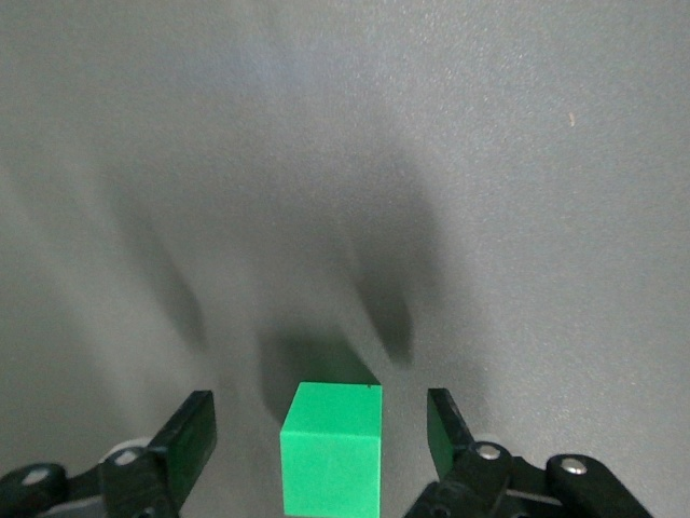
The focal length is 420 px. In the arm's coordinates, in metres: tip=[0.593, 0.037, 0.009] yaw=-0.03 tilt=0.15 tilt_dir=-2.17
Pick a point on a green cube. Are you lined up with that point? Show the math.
Green cube: pixel (332, 449)
Where the gripper would land: (322, 421)
Error right in the image ≈ 0.007 m
Error up in the image ≈ 0.004 m
Image right, in the arm's axes = (cos(yaw), sin(yaw)) = (cos(-0.03), sin(-0.03)) = (1.000, -0.030)
Image up, in the arm's axes = (-sin(yaw), cos(yaw)) = (0.030, 1.000)
Move = error right × image right + error up × image up = 0.007 × (1.000, -0.030) + 0.004 × (0.030, 1.000) = (0.007, 0.004) m
New position = tip + move = (0.593, 0.037) + (0.007, 0.004) = (0.600, 0.041) m
Length of the move = √(0.007² + 0.004²) = 0.008 m
Lined up (within 0.02 m)? 0.008 < 0.02, so yes
